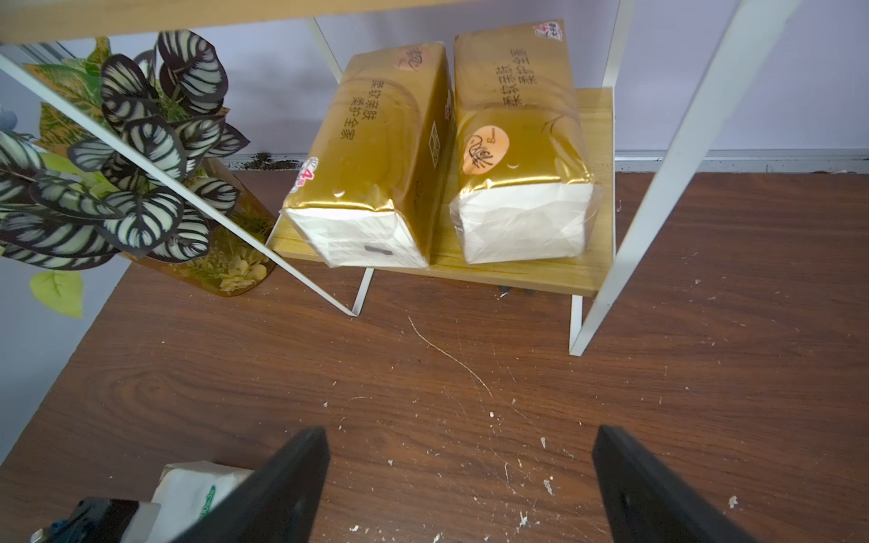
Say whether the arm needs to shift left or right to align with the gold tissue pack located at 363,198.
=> left
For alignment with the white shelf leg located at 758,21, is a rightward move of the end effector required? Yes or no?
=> yes
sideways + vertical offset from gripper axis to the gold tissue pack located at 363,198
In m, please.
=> left 0.051 m, up 0.045 m
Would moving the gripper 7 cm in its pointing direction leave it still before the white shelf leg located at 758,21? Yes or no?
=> no
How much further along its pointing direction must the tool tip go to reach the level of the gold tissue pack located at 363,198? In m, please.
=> about 0.113 m
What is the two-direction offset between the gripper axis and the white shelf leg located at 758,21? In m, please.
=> right 0.074 m, up 0.106 m
